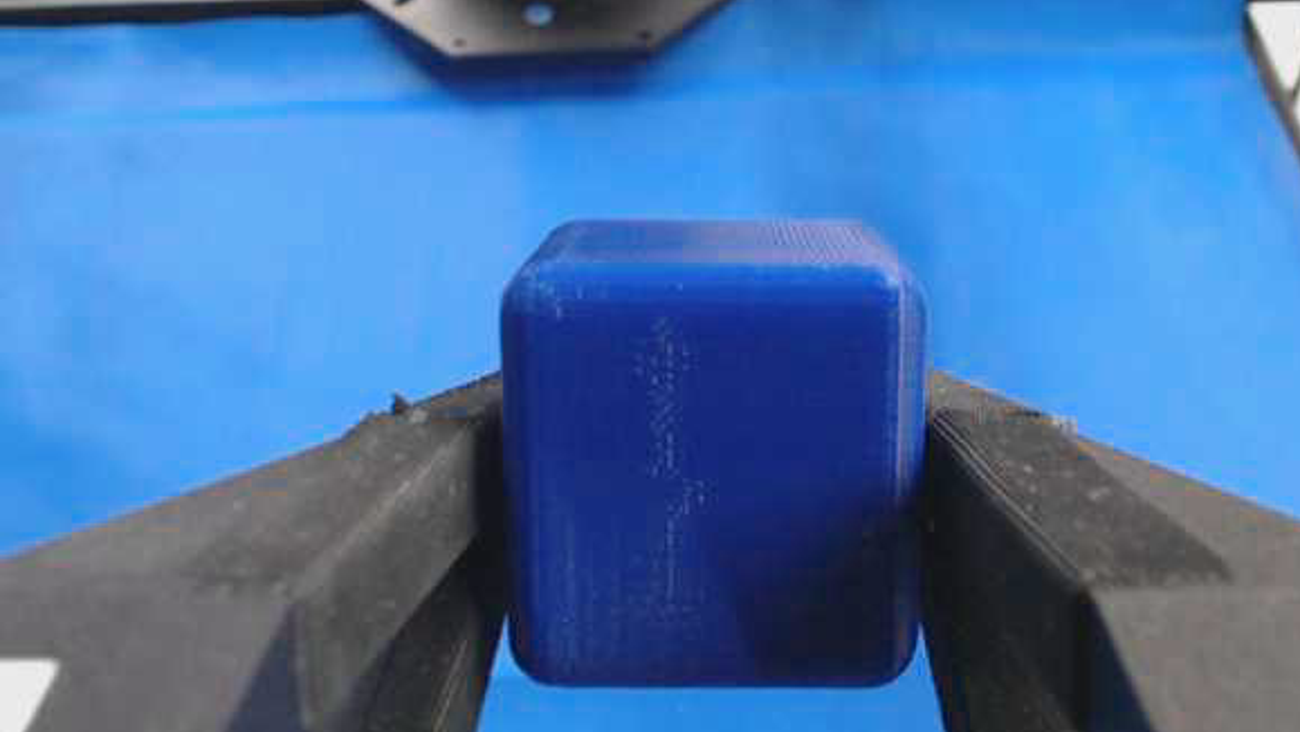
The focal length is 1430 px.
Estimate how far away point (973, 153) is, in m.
0.601
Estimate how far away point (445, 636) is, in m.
0.135
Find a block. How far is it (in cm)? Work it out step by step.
Pixel: (717, 447)
Edge pixels: (504, 453), (921, 453)
Apparent size = 921 - 504 = 417 px
Physical size ~ 3.8 cm
Distance from the camera = focal length * physical size / apparent size = 1430 * 3.8 / 417 = 13.0 cm
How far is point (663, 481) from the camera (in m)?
0.131
